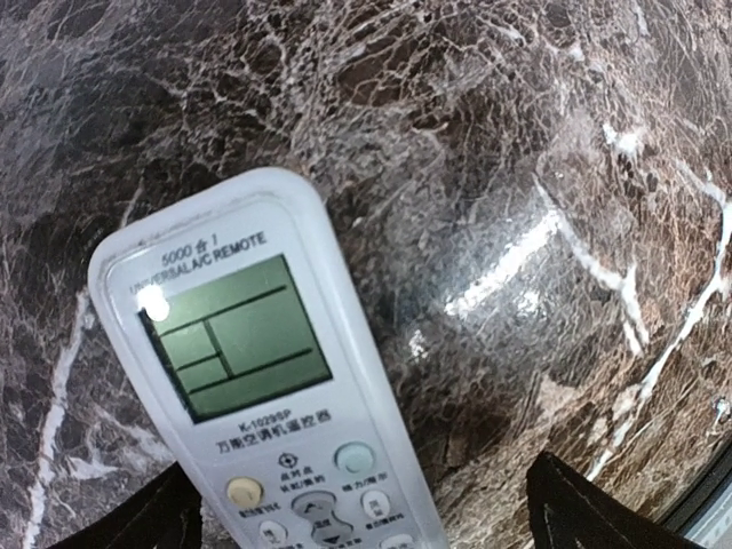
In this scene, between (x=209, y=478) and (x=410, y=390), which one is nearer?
(x=209, y=478)

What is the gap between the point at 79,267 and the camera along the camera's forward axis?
0.268 feet

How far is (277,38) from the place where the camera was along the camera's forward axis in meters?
0.078

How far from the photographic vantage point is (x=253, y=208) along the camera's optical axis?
64 millimetres

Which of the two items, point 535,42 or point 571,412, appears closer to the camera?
point 535,42

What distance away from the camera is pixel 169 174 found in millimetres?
81

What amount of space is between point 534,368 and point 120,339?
0.335ft

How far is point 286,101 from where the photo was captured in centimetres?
8.1

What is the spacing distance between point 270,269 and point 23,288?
0.078 meters

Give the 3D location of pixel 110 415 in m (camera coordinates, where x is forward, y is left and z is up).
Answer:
(0.089, 0.068, -0.039)

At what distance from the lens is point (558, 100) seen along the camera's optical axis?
0.287ft

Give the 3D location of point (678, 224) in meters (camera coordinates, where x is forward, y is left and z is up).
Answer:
(0.099, -0.107, 0.017)

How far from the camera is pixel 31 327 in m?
0.082

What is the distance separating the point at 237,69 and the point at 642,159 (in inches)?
4.53

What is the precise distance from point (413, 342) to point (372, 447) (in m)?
0.029

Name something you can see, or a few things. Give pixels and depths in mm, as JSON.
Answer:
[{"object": "remote control", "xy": [265, 383], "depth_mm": 70}]

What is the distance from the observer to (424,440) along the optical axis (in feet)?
0.329
